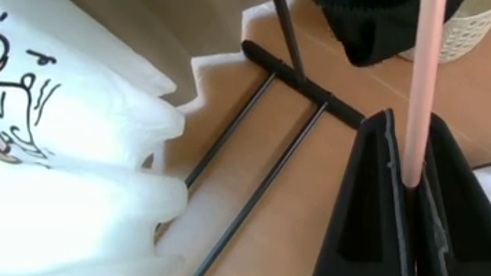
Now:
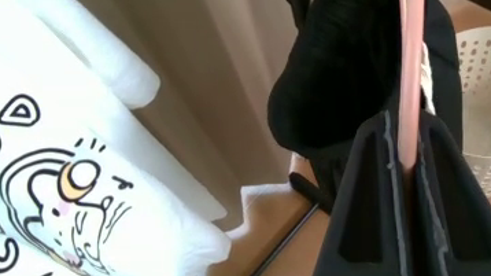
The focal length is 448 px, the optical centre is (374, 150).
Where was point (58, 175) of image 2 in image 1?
out of view
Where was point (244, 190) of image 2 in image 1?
[195, 61]
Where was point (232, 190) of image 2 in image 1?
[180, 62]
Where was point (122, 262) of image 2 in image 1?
[59, 144]
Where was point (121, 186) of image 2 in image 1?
[41, 61]
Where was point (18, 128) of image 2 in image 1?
out of view
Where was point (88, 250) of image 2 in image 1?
[17, 134]
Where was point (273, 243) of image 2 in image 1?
[230, 116]
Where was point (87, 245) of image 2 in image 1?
[14, 128]
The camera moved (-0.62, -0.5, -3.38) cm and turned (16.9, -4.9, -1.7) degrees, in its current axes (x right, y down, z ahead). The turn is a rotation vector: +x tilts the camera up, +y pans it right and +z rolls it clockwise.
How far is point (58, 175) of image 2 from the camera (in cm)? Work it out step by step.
Match in image 1: out of view, so can't triangulate
Depth ≈ 46.9 cm
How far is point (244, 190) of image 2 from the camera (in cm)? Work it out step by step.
Match in image 1: (195, 61)
Lens distortion: small
With the camera's turn undone = (195, 61) rotated by (-16.9, 4.9, 1.7) degrees = (241, 191)
Parallax in x = 241 − 244 = -3 px, too small to triangulate
Depth ≈ 126.9 cm
